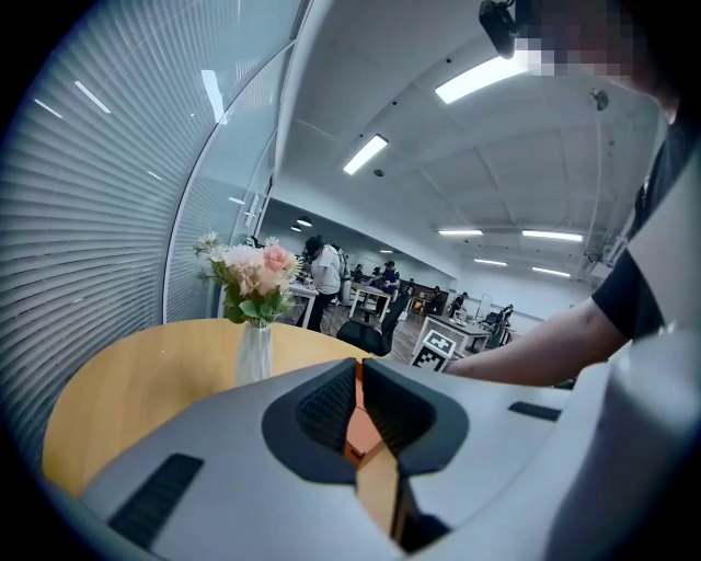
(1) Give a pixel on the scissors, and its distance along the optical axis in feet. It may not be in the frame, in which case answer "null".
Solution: null
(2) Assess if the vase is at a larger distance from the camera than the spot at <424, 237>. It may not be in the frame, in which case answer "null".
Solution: No.
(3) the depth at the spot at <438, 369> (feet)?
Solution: About 0.9 ft.
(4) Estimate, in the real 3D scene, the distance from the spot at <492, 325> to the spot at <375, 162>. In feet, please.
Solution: roughly 16.3 ft
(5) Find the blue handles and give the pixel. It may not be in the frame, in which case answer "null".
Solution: null
